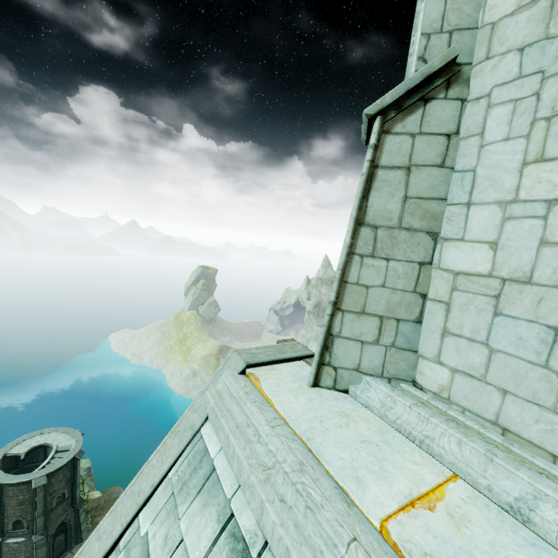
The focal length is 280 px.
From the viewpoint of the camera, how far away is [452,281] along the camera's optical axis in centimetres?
307

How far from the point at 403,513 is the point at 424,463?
0.68 m

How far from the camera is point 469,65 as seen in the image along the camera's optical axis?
2.95 meters

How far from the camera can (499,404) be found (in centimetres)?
268

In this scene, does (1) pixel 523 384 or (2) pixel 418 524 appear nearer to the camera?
(2) pixel 418 524

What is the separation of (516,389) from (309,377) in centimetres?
214

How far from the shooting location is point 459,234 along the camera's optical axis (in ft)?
9.91

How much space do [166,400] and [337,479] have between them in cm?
7233

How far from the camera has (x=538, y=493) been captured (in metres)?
2.10

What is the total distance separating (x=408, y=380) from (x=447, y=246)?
168cm

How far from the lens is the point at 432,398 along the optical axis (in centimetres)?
321

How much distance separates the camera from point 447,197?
123 inches

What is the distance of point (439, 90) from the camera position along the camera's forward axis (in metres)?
3.04

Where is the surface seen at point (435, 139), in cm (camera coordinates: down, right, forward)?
(-155, 174, 310)

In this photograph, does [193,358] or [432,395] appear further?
[193,358]

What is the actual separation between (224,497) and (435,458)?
217 centimetres

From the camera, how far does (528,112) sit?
8.30ft

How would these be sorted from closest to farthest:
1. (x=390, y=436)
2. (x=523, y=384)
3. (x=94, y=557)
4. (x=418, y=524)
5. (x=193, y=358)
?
(x=418, y=524), (x=523, y=384), (x=390, y=436), (x=94, y=557), (x=193, y=358)

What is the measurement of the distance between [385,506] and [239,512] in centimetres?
146

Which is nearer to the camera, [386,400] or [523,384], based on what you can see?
[523,384]

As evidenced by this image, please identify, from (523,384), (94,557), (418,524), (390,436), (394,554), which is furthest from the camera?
(94,557)

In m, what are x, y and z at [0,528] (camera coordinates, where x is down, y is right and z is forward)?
(21.46, -23.93, 23.97)

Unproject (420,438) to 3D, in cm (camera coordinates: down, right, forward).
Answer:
(160, 142, 280)
